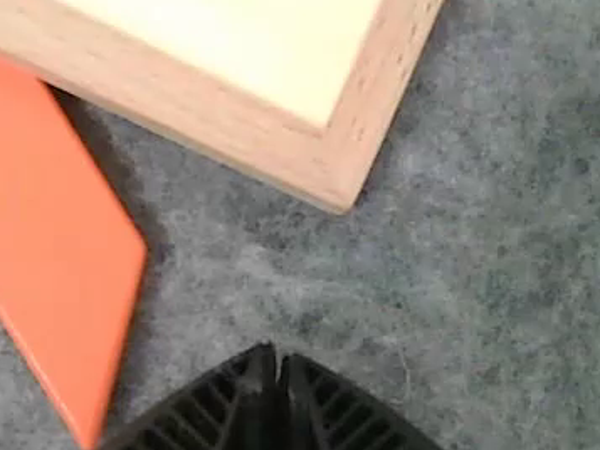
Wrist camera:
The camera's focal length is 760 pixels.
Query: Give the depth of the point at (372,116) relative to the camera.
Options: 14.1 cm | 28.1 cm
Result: 14.1 cm
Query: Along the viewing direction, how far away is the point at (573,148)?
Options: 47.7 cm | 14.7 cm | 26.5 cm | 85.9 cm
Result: 14.7 cm
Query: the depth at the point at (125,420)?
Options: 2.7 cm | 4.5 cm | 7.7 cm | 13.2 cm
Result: 13.2 cm
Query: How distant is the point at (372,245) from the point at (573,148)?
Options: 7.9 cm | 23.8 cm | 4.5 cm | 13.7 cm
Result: 4.5 cm
